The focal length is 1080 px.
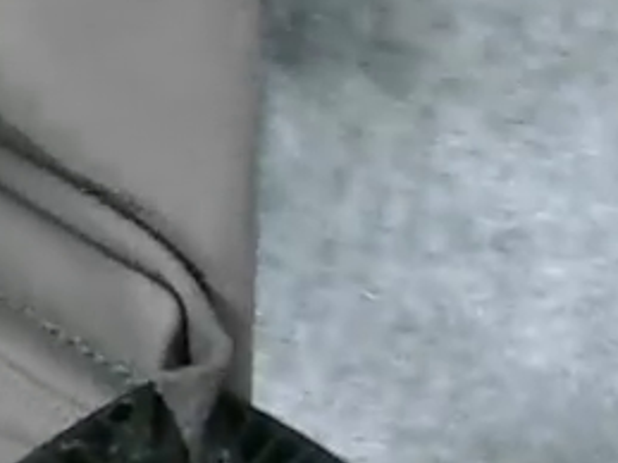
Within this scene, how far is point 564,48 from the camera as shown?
0.182 metres

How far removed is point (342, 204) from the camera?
19.3cm

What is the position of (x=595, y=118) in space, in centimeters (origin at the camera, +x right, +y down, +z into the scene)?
(4.8, -1.9, 18.7)

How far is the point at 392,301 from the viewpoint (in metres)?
0.201

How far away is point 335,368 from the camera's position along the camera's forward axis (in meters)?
0.207

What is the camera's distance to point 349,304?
0.202 m

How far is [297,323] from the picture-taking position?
203mm

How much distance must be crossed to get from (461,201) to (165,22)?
0.061 meters

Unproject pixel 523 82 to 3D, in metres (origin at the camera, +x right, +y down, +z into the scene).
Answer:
(0.036, -0.025, 0.184)

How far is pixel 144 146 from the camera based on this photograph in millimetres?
176

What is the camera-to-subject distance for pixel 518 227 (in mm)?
195

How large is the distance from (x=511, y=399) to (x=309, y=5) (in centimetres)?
8.5

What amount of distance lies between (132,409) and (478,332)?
0.302 ft

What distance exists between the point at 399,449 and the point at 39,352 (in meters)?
0.074

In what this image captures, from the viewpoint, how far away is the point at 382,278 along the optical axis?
0.199m

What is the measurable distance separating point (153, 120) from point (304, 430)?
0.073 m

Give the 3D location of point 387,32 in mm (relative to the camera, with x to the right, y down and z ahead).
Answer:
(13, -33, 181)

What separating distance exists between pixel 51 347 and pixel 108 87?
0.047 m
